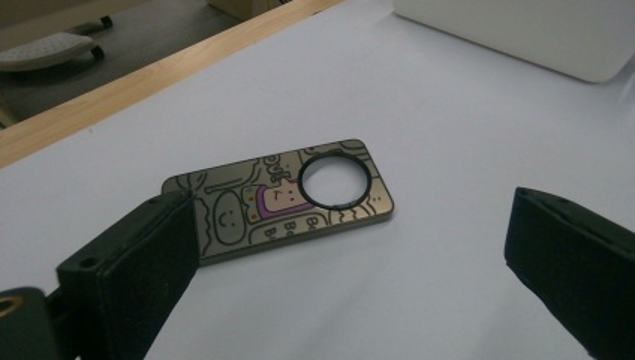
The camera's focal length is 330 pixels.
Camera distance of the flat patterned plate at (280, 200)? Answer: 0.235 metres.
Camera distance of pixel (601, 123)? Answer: 0.292 metres.
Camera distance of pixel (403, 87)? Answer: 0.336 metres.
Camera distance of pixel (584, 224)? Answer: 0.070 metres.
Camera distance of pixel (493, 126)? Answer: 0.295 metres.
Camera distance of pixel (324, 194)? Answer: 0.252 metres.
